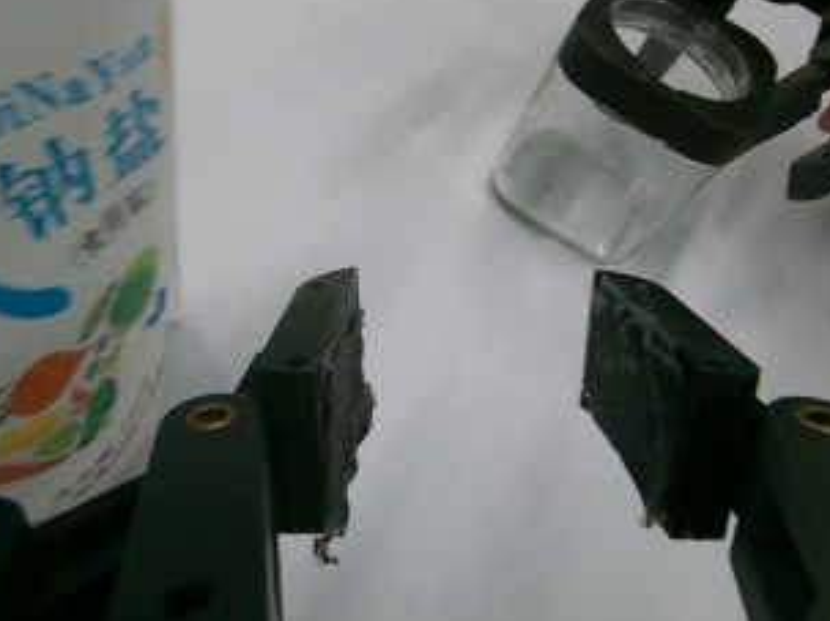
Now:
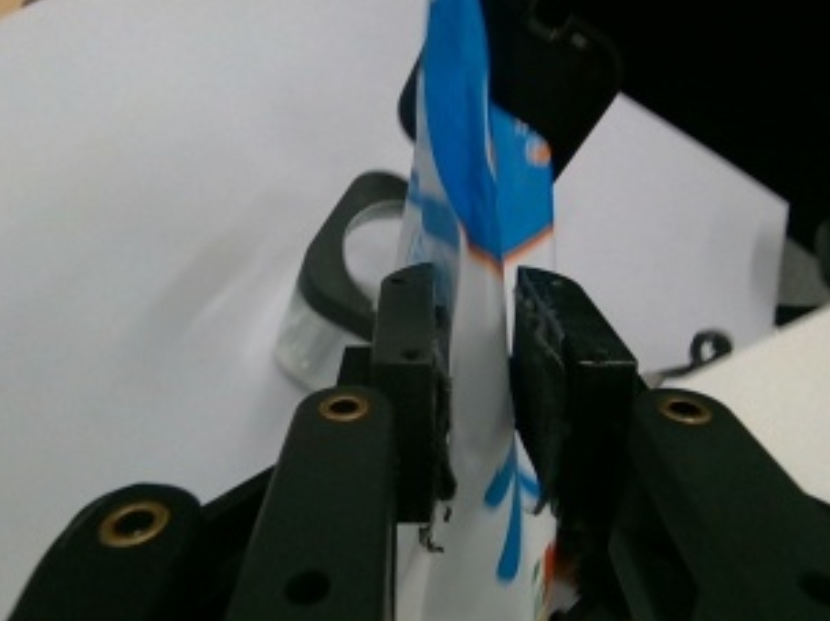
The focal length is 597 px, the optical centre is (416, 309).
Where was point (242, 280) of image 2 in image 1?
[449, 118]
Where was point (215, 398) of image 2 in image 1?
[432, 217]
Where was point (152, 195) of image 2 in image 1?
[357, 35]
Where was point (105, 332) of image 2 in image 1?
[322, 143]
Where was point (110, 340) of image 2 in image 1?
[328, 151]
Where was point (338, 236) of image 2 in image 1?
[605, 13]
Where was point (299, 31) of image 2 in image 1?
out of view
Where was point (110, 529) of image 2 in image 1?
on the gripper
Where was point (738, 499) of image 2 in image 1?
on the gripper
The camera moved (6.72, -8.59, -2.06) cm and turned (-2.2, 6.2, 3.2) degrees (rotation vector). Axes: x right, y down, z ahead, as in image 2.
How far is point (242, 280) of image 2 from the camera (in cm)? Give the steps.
Same point in image 1: (449, 118)
Lens distortion: small
With the camera's turn undone = (449, 118) rotated by (2.2, -6.2, -3.2) degrees = (373, 92)
Disparity in y = 92 - 280 = -188 px
Pixels from centre = 92 - 309 = -217 px
Depth = (focal length * move down - pixels from centre * move ahead) / disparity = (597 * (-8.59) - (-217) * (-2.06)) / (-188) = (-5128.23 - 447.02) / (-188) = -5575.25 / (-188) = 29.7 cm
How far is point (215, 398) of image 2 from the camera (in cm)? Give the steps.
Same point in image 1: (432, 217)
Lens distortion: small
With the camera's turn undone = (432, 217) rotated by (2.2, -6.2, -3.2) degrees = (361, 194)
Disparity in y = 194 - 398 = -204 px
Pixels from centre = 194 - 309 = -115 px
Depth = (focal length * move down - pixels from centre * move ahead) / disparity = (597 * (-8.59) - (-115) * (-2.06)) / (-204) = (-5128.23 - 236.9) / (-204) = -5365.13 / (-204) = 26.3 cm
